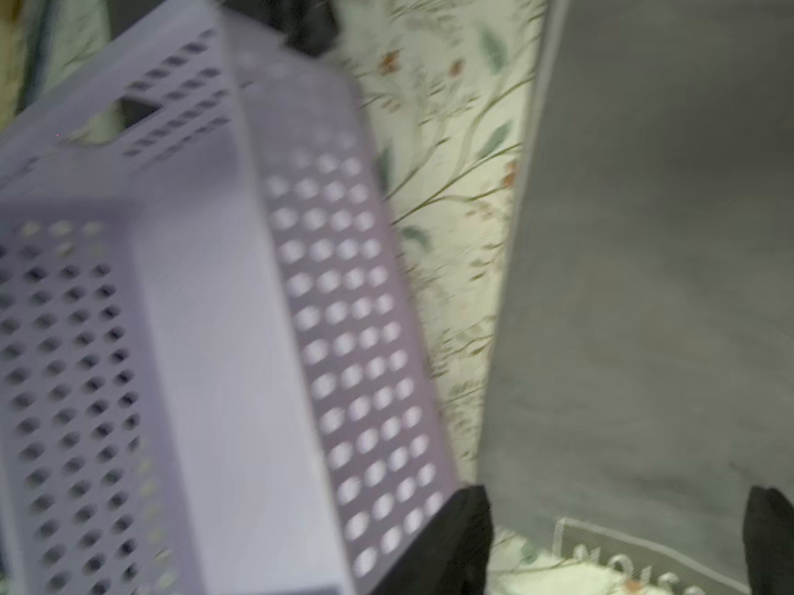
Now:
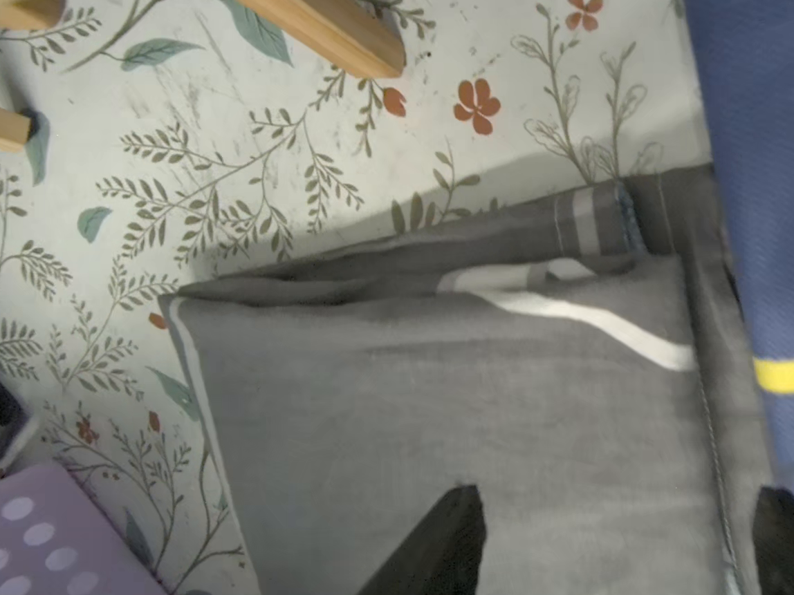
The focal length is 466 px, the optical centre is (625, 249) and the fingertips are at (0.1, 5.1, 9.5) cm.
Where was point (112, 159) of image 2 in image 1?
out of view
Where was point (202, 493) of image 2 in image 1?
[468, 139]
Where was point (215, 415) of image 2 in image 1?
[564, 42]
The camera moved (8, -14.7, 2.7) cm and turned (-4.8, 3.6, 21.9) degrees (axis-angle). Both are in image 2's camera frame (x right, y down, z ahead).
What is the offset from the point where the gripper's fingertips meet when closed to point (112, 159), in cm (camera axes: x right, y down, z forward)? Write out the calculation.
Same point in image 1: out of view, so can't triangulate
Depth by eye ≈ 19.4 cm
Right of the camera ≈ -21.4 cm
Down from the camera ≈ -3.5 cm
From the fingertips = (right, down, depth) − fingertips = (-21.4, -3.5, 19.4) − (0.1, 5.1, 9.5) = (-21.5, -8.6, 9.9) cm
If I closed now, would that point be between the fingertips? no
